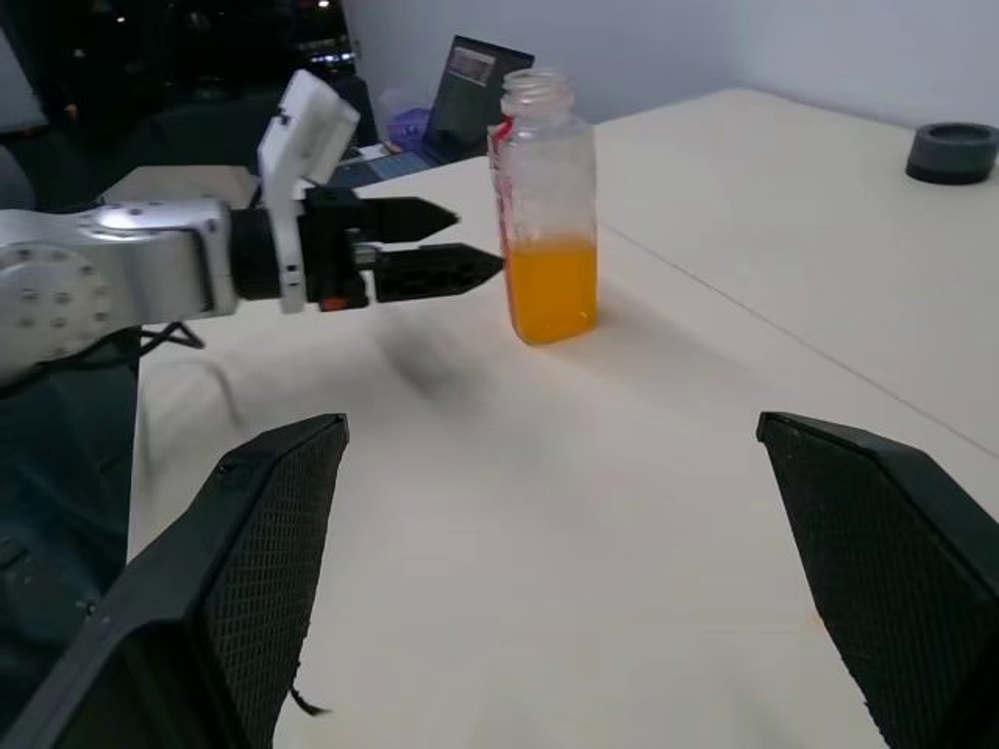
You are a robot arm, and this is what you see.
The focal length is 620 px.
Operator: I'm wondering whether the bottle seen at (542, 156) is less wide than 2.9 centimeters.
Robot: no
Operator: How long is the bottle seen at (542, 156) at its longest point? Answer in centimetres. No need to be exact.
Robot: 16 centimeters
